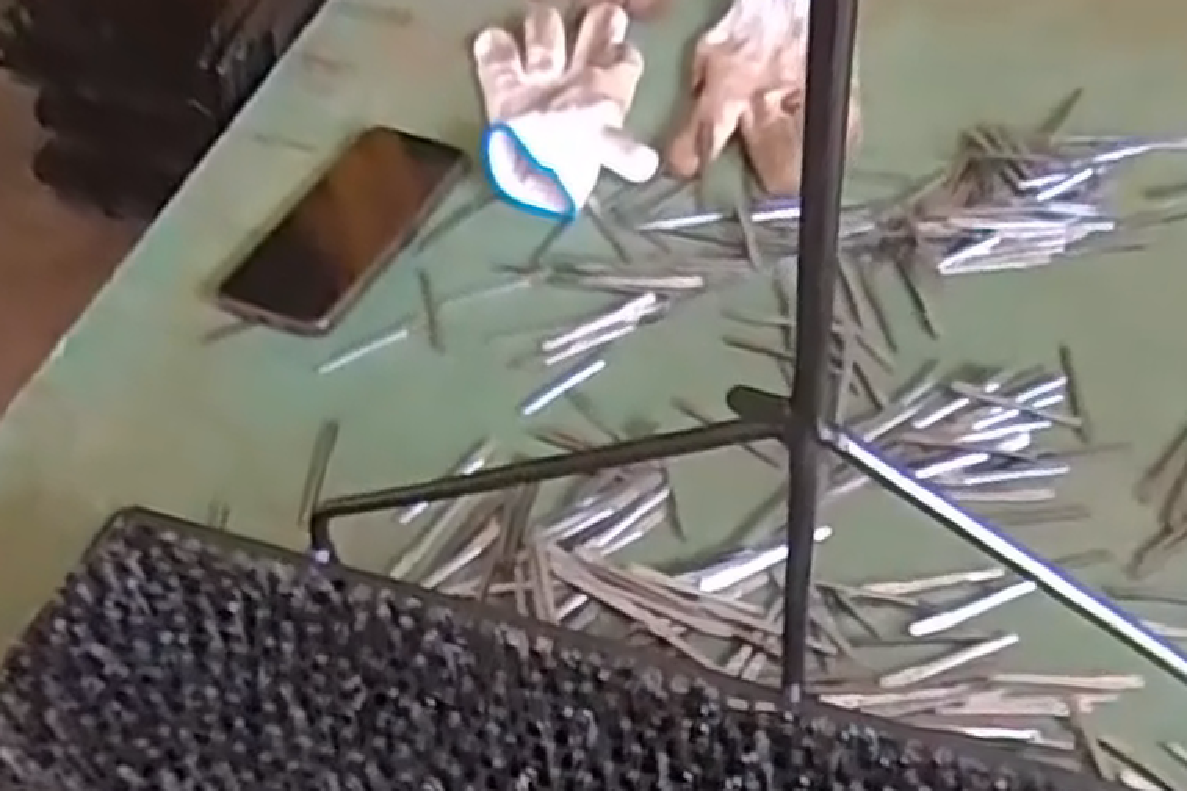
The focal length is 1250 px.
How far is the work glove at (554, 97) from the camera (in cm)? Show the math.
Opposite edges: (551, 7), (551, 217)
True span across the line of sight ~ 13.0 cm
Span in pixels = 217 - 7 = 210 px
Distance from the camera = focal length * true span / span in pixels = 1250 * 13.0 / 210 = 77.4 cm
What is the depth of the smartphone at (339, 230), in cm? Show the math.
Opposite edges: (428, 138), (257, 322)
True span across the line of sight ~ 14.5 cm
Span in pixels = sqrt((428 - 257)**2 + (322 - 138)**2) = 251 px
Distance from the camera = focal length * true span / span in pixels = 1250 * 14.5 / 251 = 72.2 cm
